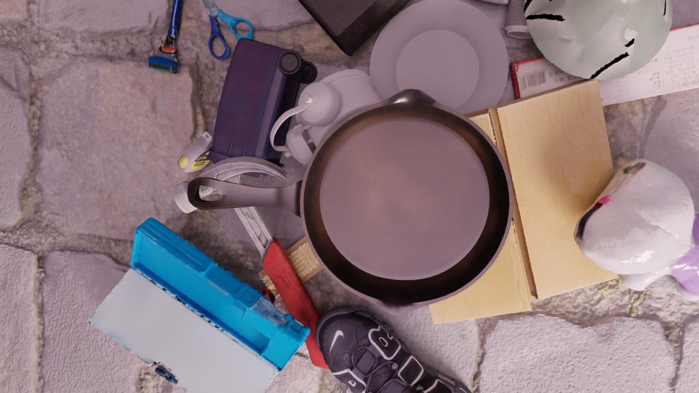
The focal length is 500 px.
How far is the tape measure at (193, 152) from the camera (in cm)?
66.7
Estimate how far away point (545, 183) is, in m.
0.57
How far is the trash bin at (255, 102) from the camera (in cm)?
63.9
